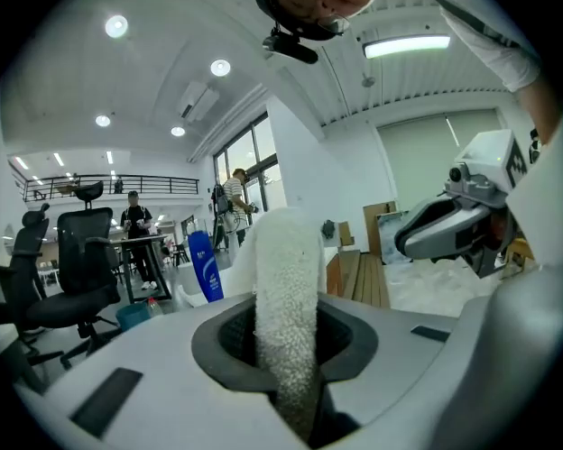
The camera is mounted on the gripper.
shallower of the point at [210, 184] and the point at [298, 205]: The point at [298, 205].
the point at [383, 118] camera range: 2.05m.
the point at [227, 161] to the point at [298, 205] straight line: 4.00m.
